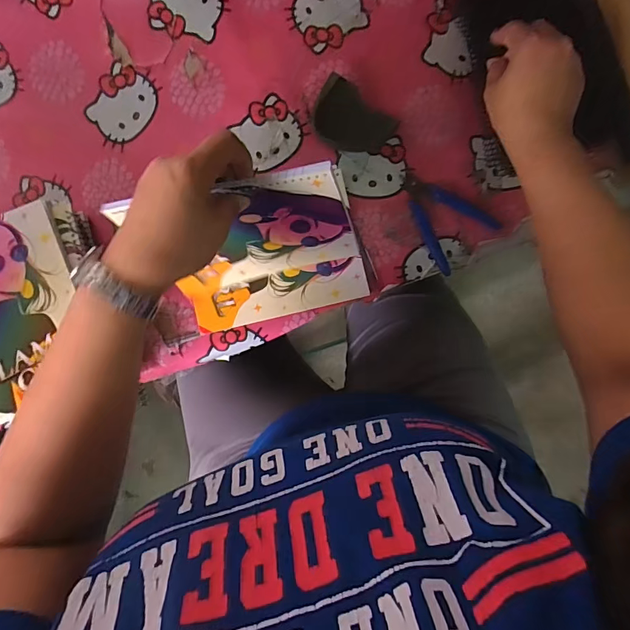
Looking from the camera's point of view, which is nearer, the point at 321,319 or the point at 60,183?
the point at 60,183

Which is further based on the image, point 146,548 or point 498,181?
point 498,181

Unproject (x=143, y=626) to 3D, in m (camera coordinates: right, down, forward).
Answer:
(-0.086, 0.155, 0.205)

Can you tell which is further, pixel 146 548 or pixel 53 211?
pixel 53 211

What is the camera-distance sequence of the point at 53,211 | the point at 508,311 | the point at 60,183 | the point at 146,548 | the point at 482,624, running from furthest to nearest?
1. the point at 508,311
2. the point at 60,183
3. the point at 53,211
4. the point at 146,548
5. the point at 482,624

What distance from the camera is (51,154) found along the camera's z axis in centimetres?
47.2

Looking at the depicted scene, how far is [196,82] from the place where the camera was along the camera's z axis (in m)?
0.47

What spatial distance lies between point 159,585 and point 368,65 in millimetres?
511

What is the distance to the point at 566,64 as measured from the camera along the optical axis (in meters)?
0.34

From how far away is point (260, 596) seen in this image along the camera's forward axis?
0.21 meters

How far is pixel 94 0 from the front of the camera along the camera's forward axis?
46.1 cm

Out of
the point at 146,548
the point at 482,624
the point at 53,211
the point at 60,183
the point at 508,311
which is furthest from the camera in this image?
the point at 508,311

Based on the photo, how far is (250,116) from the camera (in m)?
0.47

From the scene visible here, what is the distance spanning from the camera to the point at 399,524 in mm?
217

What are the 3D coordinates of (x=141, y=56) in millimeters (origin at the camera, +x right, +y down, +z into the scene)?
(-197, -293, 466)

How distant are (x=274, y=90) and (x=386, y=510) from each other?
0.44 m

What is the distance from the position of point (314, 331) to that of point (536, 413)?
0.64m

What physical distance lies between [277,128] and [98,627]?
457 mm

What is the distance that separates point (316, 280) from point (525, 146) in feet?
0.78

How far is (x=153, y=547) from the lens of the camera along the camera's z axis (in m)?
0.24

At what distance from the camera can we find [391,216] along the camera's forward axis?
18.34 inches

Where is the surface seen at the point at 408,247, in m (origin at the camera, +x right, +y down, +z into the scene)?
(0.106, -0.076, 0.466)

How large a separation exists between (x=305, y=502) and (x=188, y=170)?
0.22 metres
